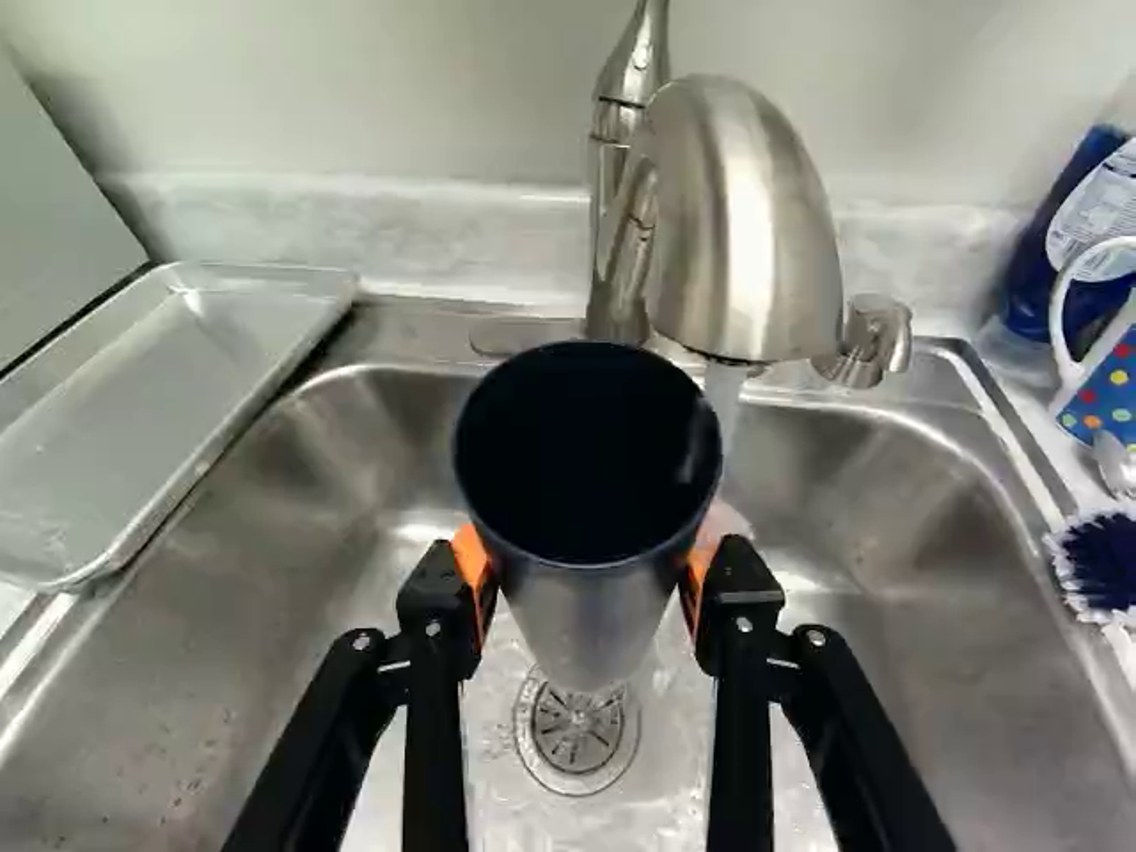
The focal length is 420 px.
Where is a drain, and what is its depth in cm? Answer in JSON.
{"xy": [577, 728], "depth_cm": 36.5}
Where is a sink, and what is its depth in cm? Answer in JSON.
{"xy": [923, 481], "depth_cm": 29.4}
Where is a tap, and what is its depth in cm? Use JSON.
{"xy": [746, 233], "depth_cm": 10.1}
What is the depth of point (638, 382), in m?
0.15
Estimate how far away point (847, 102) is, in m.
0.30
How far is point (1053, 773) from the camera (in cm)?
19.4
